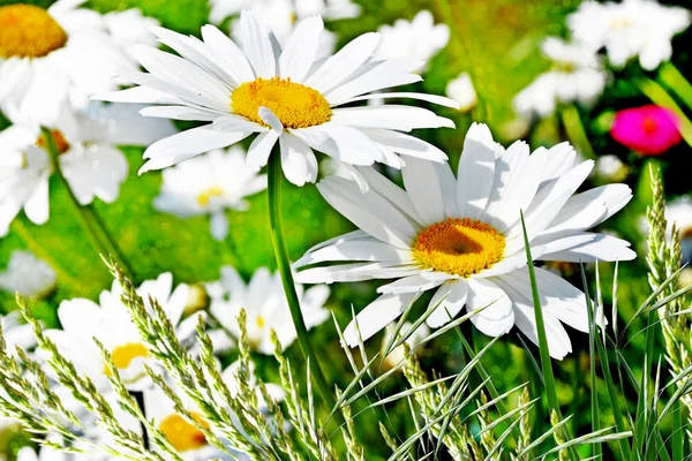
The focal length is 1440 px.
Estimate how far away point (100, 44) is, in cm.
46.4
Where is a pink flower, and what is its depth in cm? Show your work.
Location: (646, 129)
Opposite edges: (611, 127), (679, 131)
Apparent size = √((679 − 611)² + (131 − 127)²) = 68 px
True size ≈ 2.9 cm
Depth = focal length × true size / apparent size = 1440 × 2.9 / 68 = 61.4 cm
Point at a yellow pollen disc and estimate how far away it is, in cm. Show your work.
Location: (280, 103)
Opposite edges: (231, 95), (330, 110)
Apparent size = √((330 − 231)² + (110 − 95)²) = 100 px
True size ≈ 2.2 cm
Depth = focal length × true size / apparent size = 1440 × 2.2 / 100 = 31.7 cm
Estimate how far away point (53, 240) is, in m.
0.669
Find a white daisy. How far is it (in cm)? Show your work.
Location: (278, 98)
Opposite edges: (105, 95), (451, 122)
Apparent size = √((451 − 105)² + (122 − 95)²) = 347 px
True size ≈ 7.6 cm
Depth = focal length × true size / apparent size = 1440 × 7.6 / 347 = 31.5 cm
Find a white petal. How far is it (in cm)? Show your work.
Location: (356, 252)
Opposite edges: (295, 262), (410, 251)
Apparent size = √((410 − 295)² + (262 − 251)²) = 116 px
True size ≈ 2.5 cm
Depth = focal length × true size / apparent size = 1440 × 2.5 / 116 = 31.0 cm
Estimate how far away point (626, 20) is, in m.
0.649
